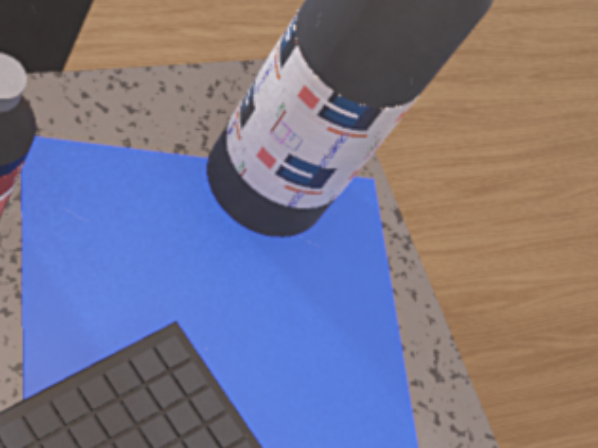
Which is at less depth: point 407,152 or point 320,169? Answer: That's point 320,169.
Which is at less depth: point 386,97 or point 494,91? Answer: That's point 386,97.
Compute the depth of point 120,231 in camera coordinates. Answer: 88.0 centimeters.
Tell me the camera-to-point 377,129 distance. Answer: Around 82.9 centimeters.
